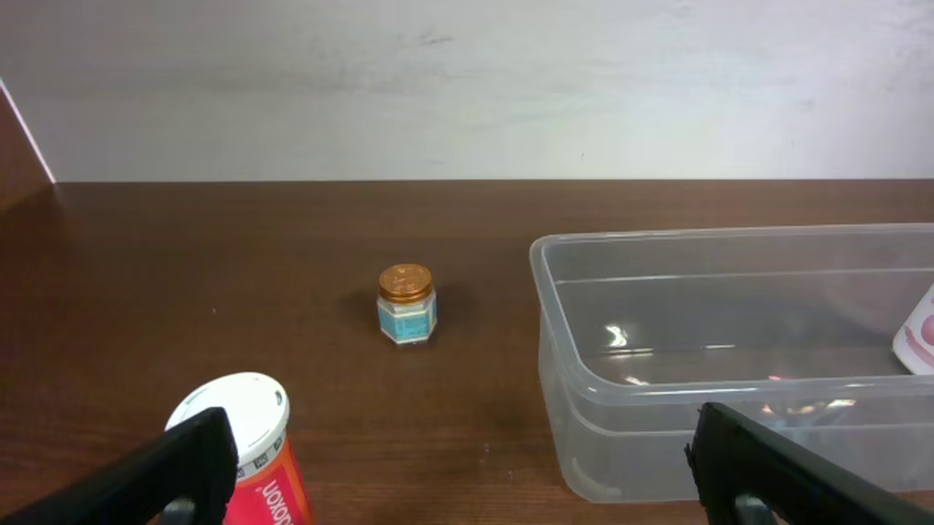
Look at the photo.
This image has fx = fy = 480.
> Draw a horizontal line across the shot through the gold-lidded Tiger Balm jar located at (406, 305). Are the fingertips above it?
No.
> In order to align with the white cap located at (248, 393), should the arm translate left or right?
I'd say left.
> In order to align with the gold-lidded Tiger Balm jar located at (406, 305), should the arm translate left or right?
I'd say left.
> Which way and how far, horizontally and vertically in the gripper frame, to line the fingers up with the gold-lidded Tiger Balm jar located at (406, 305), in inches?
The gripper should go 1.7 in left and 4.1 in down.
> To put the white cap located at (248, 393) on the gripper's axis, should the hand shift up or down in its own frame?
To aim directly at the white cap located at (248, 393), the end effector must shift, in its own frame, down.
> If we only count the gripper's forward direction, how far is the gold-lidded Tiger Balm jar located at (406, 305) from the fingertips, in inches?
About 8.7 in, forward only.
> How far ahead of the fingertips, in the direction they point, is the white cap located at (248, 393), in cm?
The white cap located at (248, 393): 5.5 cm.
